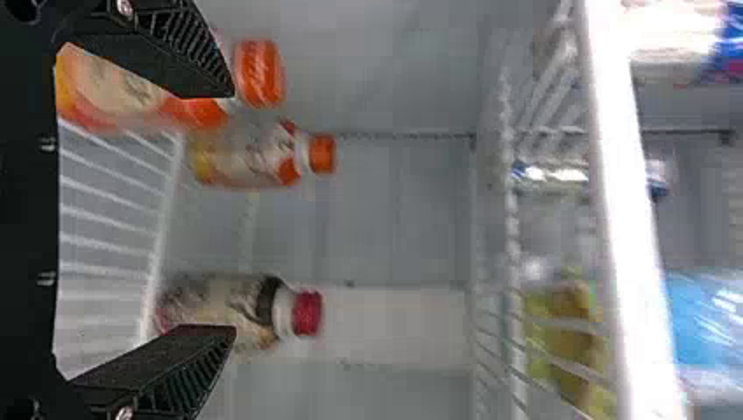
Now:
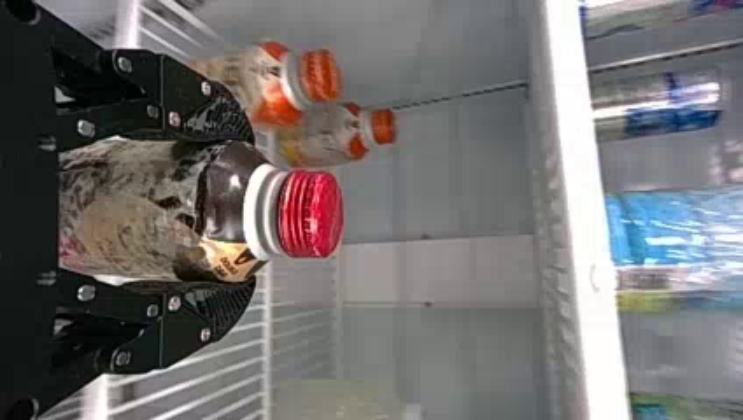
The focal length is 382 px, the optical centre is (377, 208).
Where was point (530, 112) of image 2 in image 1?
[473, 164]
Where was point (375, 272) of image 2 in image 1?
hidden
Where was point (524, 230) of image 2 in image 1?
[456, 287]
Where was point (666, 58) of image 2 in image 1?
hidden
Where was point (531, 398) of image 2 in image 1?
out of view
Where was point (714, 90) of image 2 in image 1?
[659, 168]
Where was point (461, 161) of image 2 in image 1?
[398, 205]
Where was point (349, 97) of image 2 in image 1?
[287, 112]
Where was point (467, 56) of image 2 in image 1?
[421, 94]
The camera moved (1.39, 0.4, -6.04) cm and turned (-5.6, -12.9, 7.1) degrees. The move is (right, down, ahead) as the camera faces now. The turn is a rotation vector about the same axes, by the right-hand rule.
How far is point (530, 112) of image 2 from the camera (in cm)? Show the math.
In image 1: (473, 164)
Lens distortion: small
Corrected for the turn = (473, 164) rotated by (5.6, 12.9, -7.1) degrees = (565, 101)
Disparity in x = 565 − 530 = 35 px
Pixels from centre = 565 − 377 = 188 px
Depth = (focal length × move right − pixels from centre × move ahead) ÷ disparity = (382 × 1.39 − 188 × (-6.04)) ÷ 35 = (530.98 − (-1135.52)) ÷ 35 = 1666.5 ÷ 35 = 47.6 cm
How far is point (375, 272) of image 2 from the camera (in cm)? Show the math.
In image 1: hidden, so can't triangulate
Estimated depth ≈ 54.5 cm
